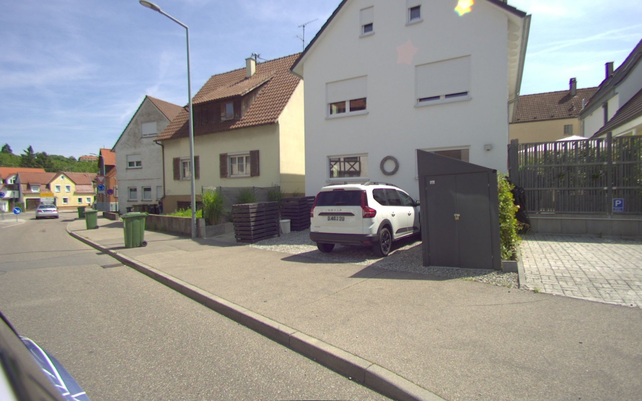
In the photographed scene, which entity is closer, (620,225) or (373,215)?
(373,215)

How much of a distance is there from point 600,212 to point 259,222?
8.89m

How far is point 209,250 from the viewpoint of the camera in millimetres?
9315

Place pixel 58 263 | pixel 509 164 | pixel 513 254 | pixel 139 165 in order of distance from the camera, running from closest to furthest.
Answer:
pixel 513 254 → pixel 58 263 → pixel 509 164 → pixel 139 165

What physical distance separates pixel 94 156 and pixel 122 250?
42.7 metres

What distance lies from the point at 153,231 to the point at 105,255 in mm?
5741

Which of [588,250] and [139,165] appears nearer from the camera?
[588,250]

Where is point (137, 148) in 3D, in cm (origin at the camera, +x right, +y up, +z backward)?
(-1680, 464, -3146)

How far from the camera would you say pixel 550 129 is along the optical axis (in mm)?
27108

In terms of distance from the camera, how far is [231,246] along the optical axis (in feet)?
32.3

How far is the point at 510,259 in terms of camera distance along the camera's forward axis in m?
5.40

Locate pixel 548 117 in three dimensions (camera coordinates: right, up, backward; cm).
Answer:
(1905, 655, -2739)

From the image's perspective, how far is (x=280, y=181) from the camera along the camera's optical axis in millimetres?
16884

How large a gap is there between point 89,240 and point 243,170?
778cm

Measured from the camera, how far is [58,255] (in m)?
10.2

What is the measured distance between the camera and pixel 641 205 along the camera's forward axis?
7.70m

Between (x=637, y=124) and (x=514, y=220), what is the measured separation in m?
11.5

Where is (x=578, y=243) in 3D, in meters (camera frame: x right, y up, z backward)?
(5.57, -0.91, -7.07)

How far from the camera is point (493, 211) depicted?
544cm

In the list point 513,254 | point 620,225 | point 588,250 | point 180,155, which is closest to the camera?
point 513,254

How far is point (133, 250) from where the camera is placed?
9.92 metres

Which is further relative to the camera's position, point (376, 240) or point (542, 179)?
point (542, 179)

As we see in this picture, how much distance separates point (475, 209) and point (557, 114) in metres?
28.4
